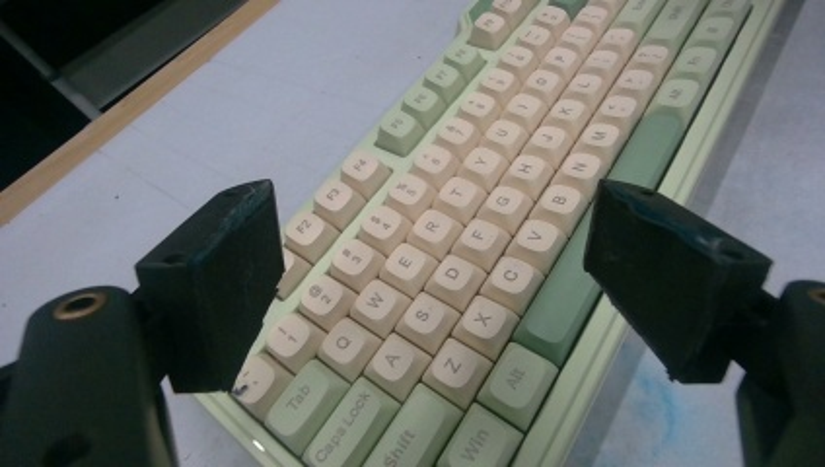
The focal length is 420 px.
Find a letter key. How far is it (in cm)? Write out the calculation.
Pixel: (429, 283)
Edges: (437, 270), (476, 292)
Span in the image = sqrt((476 - 437)**2 + (292 - 270)**2) = 45 px
Real span ~ 1.6 cm
Distance = focal length * real span / span in the image = 420 * 1.6 / 45 = 14.9 cm
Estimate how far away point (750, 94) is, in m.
0.206
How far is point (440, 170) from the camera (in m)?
0.183
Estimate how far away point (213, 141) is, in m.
0.302
